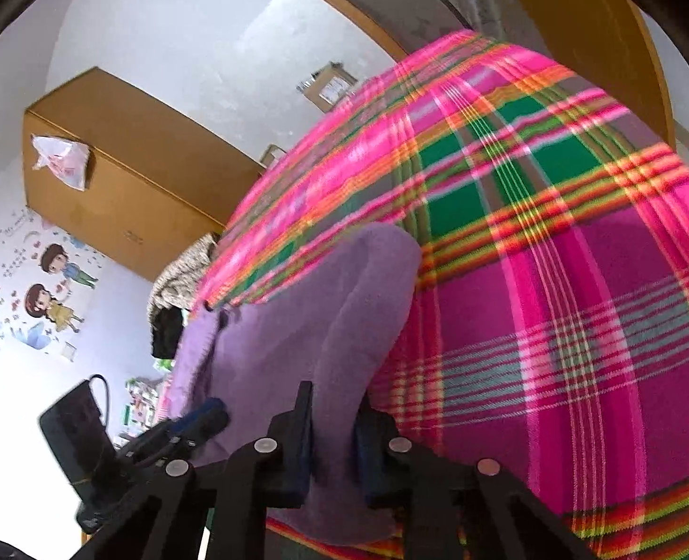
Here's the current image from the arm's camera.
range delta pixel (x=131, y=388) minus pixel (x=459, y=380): 41.7 in
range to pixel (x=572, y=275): 3.7 in
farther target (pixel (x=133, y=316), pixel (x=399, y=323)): Pixel (x=133, y=316)
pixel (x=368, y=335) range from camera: 4.2 in
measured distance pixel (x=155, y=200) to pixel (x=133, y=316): 32.3 in
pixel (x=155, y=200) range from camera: 42.0 in
